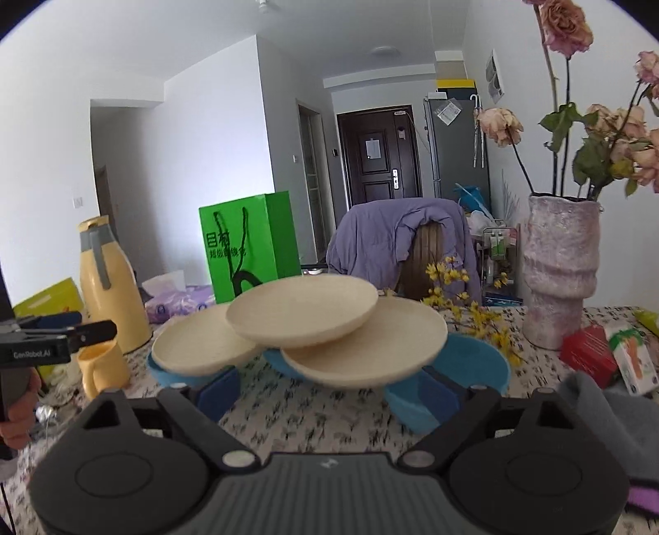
How far does the surface at (425,412) lie from the point of view of this shot? Answer in meters. Leave out the unit.
Answer:
0.25
The surface at (181,258) further away than the surface at (227,430)?
Answer:
yes
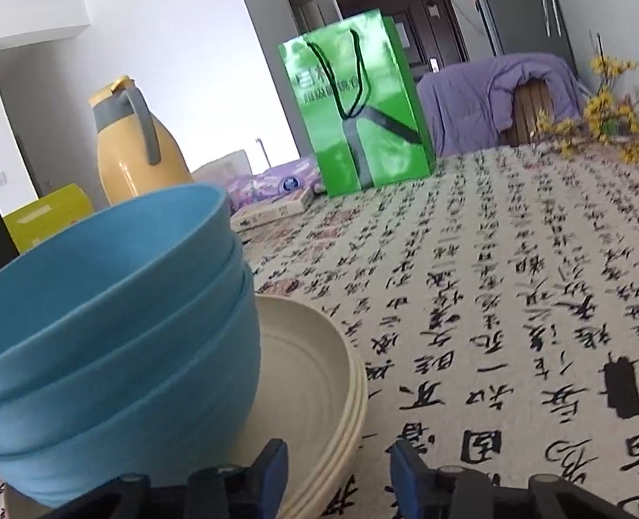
How far does the surface at (22,140) lie from the point of view of this shot? Answer in meters. Leave out the unit.
Answer:
3.60
The surface at (455,261) further away than the surface at (593,44)?
Answer:
no
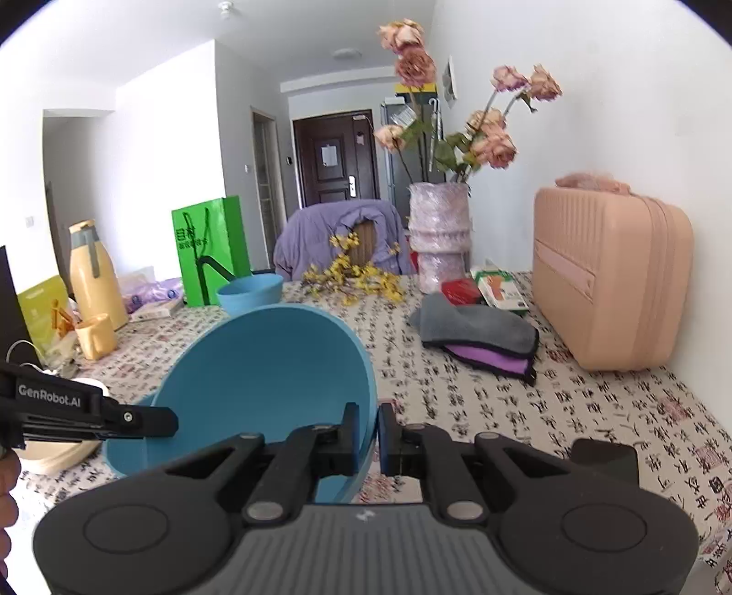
How far does the surface at (319,464) lie from the point of view of this shot? Answer in meters. Leave out the unit.
Answer:
0.09
The surface at (181,229) further away than the surface at (558,393)?
Answer:
yes
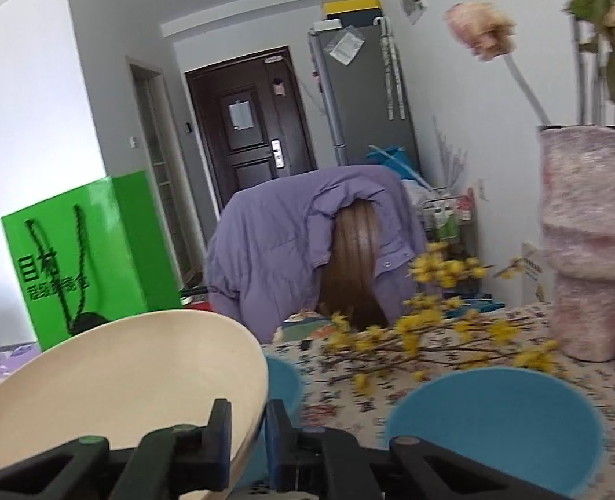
How far does the surface at (303,211) lie from the point of view of this shot? Answer in meters. Leave out the unit.
Answer:
1.07
The surface at (57,283) further away than the surface at (180,445)?
Answer:
yes
